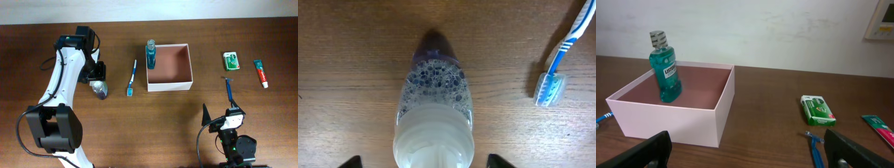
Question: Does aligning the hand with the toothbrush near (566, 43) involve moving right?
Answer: yes

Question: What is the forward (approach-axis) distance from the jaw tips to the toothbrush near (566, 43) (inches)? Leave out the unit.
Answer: 4.6

